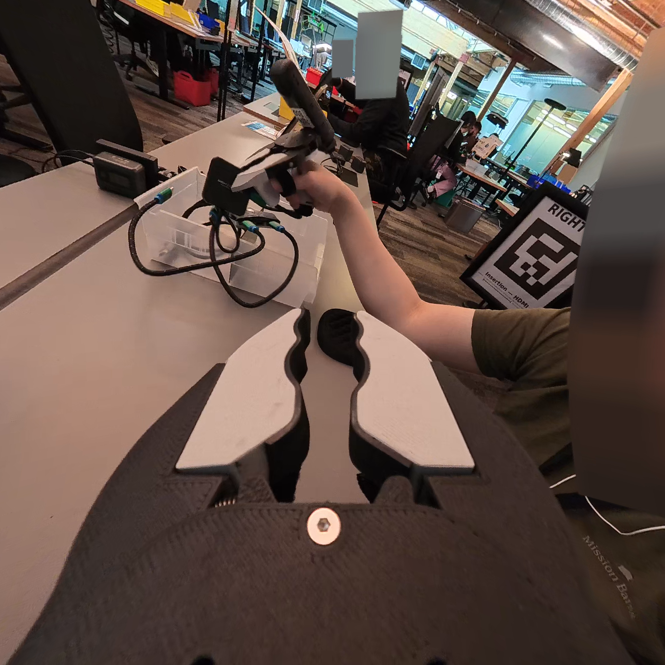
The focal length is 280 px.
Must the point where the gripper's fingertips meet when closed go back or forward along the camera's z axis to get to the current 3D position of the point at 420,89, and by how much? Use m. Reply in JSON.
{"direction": "forward", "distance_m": 4.768}

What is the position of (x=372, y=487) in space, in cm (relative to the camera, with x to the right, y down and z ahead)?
(4.9, 18.9, 34.2)

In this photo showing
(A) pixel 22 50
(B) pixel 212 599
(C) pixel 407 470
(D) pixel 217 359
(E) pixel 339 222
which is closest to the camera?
(B) pixel 212 599

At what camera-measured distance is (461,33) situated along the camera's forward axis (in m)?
4.928

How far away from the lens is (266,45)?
15.494ft

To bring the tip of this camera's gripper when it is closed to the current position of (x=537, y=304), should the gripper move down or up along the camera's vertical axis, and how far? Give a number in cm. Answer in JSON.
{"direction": "up", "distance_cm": 6.8}

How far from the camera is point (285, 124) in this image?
64.89 inches

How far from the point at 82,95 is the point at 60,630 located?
3.758 ft

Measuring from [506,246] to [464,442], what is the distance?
878 millimetres

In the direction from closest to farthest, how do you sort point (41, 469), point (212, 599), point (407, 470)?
point (212, 599) → point (407, 470) → point (41, 469)

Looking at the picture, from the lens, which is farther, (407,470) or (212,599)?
(407,470)

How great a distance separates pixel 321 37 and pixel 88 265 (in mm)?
6877

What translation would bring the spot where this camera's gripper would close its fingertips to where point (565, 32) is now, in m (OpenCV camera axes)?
(3.644, -4.691, 4.220)

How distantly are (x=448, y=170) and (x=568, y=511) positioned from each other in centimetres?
482.9

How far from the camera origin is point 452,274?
2.894 meters

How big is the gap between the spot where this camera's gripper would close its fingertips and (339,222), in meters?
0.380

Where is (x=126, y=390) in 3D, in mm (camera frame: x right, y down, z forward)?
(-234, 66, 317)

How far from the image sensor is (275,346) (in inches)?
3.98

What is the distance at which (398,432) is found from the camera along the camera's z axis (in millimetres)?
71

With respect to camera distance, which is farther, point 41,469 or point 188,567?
point 41,469

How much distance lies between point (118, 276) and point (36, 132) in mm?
2533

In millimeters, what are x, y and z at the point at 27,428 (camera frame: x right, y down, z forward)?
(-286, 90, 262)

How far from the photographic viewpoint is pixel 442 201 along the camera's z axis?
4.826 meters

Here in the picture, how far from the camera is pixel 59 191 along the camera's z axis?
1.673 ft

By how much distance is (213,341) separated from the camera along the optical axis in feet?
1.332

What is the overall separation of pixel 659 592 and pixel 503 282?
703mm

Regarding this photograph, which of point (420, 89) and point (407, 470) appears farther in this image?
point (420, 89)
